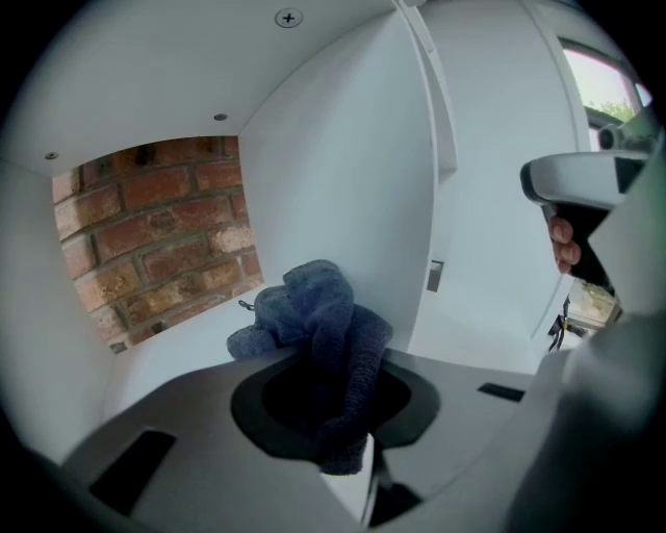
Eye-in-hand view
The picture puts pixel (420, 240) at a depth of 0.07 m.
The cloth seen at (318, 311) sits 0.10 m from the camera.
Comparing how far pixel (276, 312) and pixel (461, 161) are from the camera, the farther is pixel (461, 161).
